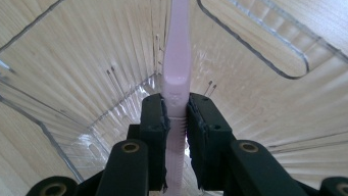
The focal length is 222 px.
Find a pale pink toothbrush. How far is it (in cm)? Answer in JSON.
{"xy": [174, 73], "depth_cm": 9.6}
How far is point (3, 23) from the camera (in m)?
0.216
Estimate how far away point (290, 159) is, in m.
0.167
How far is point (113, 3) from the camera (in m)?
0.220
